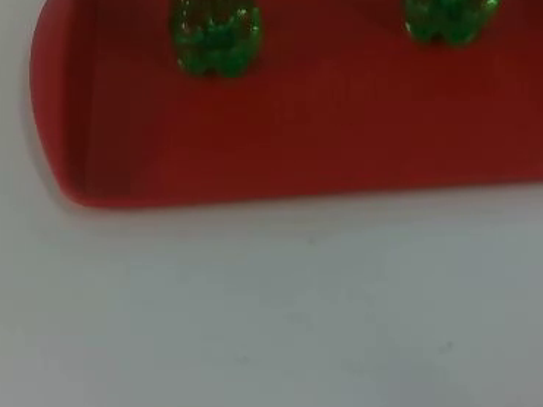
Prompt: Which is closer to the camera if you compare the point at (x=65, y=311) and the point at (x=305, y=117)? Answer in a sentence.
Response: Of the point at (x=305, y=117) and the point at (x=65, y=311), the one nearer the lens is the point at (x=65, y=311).

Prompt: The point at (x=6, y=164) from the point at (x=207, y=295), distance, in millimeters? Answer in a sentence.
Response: The real-world distance between the point at (x=6, y=164) and the point at (x=207, y=295) is approximately 161 mm.

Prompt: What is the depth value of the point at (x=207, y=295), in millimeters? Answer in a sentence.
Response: The point at (x=207, y=295) sits 479 mm from the camera.

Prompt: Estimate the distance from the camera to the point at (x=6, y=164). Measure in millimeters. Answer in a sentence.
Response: The camera depth at the point at (x=6, y=164) is 546 mm.

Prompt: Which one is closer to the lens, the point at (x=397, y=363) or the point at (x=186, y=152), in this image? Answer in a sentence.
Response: Between the point at (x=397, y=363) and the point at (x=186, y=152), the lens is nearest to the point at (x=397, y=363).

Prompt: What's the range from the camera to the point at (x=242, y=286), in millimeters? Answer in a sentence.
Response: Relative to the camera, the point at (x=242, y=286) sits at a depth of 483 mm.

